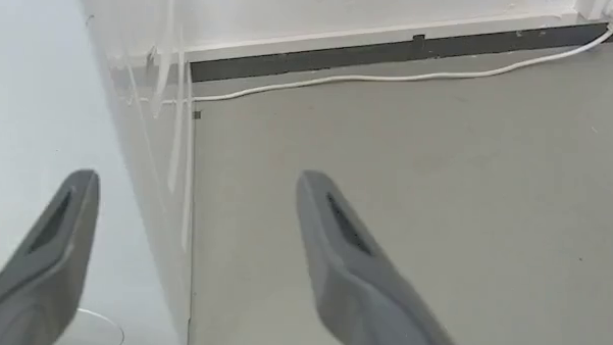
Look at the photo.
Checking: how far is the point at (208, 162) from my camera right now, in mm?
About 763 mm.

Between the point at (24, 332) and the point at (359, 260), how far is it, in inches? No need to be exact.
About 2 in.

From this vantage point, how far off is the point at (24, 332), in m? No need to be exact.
About 0.07 m.

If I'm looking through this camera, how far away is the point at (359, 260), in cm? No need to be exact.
About 9 cm.

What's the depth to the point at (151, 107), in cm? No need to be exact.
About 40 cm.

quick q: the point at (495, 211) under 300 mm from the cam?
No.

